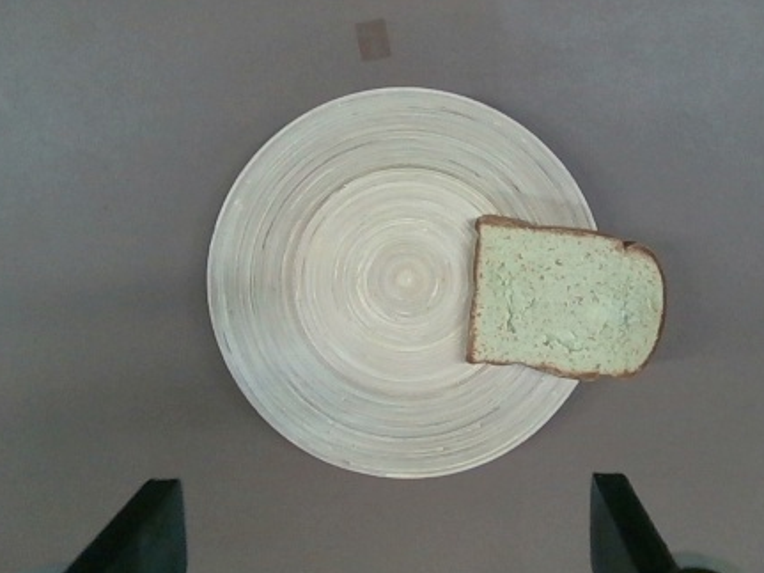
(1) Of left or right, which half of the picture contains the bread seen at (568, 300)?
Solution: right
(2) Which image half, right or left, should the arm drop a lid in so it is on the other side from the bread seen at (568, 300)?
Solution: left
